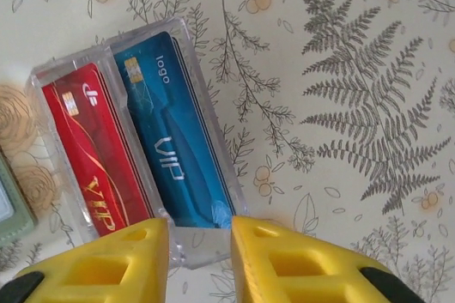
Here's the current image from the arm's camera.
Which edge should a side-to-side scan start from, right or left, if the red card at x=89, y=130 is meant to come ahead of the blue credit card at x=162, y=103?
(A) left (B) right
A
Pushing the blue credit card at x=162, y=103 over toward the red card at x=89, y=130: left or right, camera view?
(A) left (B) right
A
